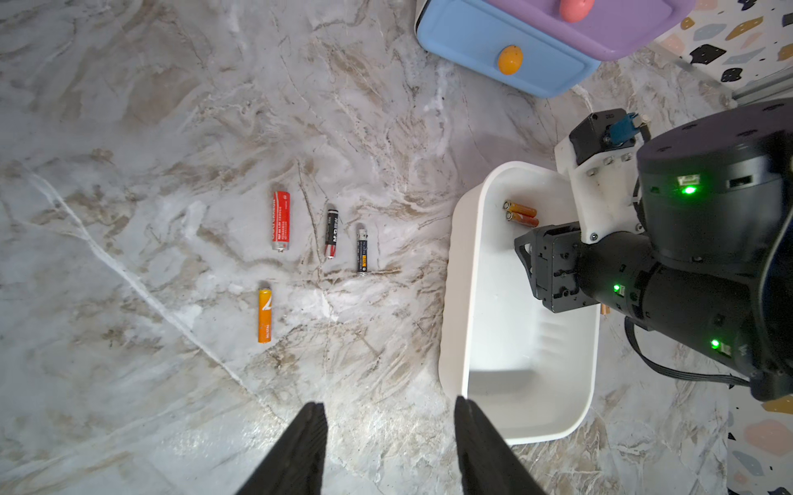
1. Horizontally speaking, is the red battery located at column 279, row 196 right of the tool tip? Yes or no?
no
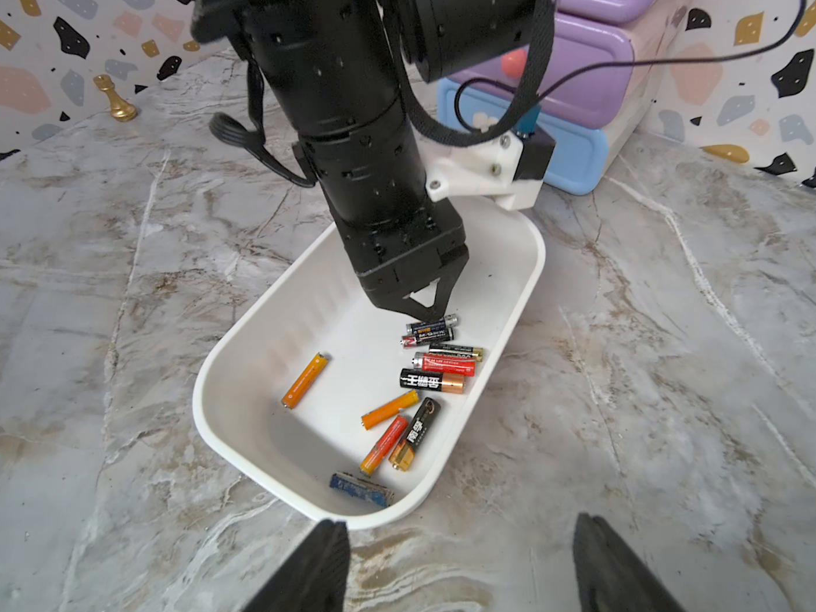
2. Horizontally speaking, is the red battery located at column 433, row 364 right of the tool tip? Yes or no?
no
